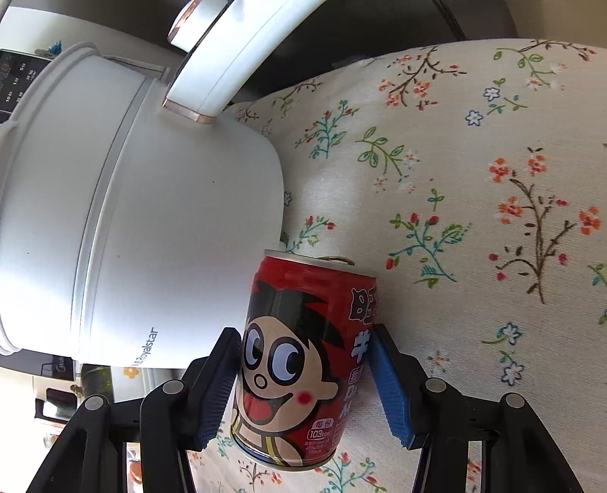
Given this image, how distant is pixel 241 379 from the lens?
0.278 ft

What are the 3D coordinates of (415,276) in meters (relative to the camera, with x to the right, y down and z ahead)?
(0.048, 0.009, 0.116)

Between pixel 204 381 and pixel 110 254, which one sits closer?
pixel 204 381

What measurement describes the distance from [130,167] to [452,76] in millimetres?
168

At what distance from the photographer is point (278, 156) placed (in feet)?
0.696

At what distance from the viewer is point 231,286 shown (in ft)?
0.494

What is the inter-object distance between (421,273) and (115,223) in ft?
0.440

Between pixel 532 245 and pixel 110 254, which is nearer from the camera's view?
pixel 532 245

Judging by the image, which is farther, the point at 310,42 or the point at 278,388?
the point at 310,42

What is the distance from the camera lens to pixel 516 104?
8.8 cm

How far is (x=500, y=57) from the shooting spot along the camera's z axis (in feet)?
0.302

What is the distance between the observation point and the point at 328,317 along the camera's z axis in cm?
7.8

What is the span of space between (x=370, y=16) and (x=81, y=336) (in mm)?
394

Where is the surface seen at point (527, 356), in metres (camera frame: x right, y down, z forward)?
(0.080, 0.036, 0.073)

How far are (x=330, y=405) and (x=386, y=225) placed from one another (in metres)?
0.088

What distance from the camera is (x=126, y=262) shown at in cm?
11.0

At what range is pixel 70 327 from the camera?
0.103 meters

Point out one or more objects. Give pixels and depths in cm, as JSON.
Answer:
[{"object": "red cartoon-printed drink can", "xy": [300, 360], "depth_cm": 7.6}]
